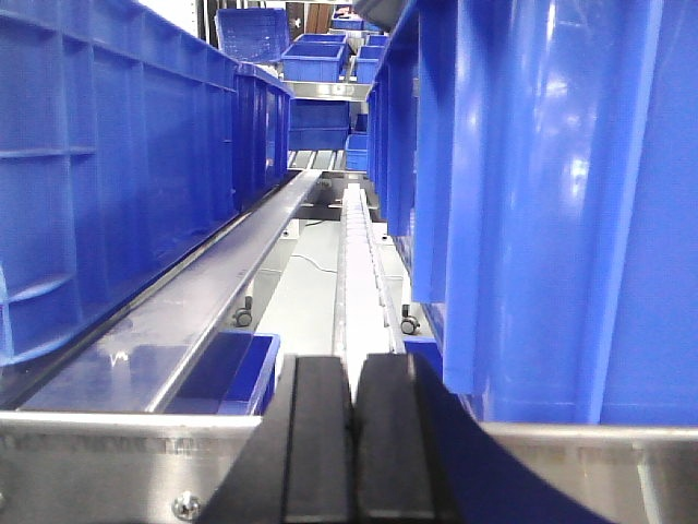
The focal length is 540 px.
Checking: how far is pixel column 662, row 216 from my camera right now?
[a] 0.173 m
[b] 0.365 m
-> [a]
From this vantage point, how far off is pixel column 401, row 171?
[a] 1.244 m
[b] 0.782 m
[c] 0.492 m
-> [c]
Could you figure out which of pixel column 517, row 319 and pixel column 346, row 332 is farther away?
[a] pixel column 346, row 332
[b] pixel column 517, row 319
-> [a]
